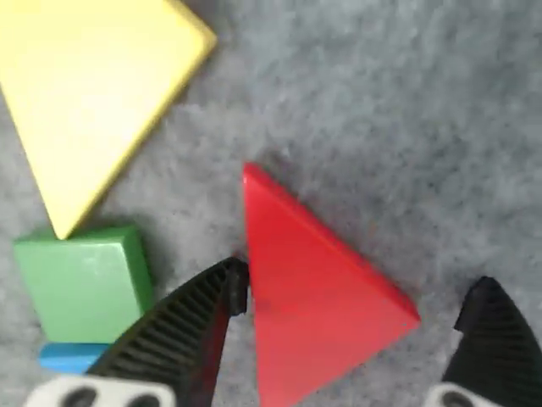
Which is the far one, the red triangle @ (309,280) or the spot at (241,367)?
the spot at (241,367)
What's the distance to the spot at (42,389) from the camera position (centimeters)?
6.9 centimeters
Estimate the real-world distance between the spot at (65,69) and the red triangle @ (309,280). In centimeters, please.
7.4 centimeters
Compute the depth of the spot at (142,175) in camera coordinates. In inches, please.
3.9 inches
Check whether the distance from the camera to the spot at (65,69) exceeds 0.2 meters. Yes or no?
no
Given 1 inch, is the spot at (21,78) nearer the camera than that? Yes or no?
no
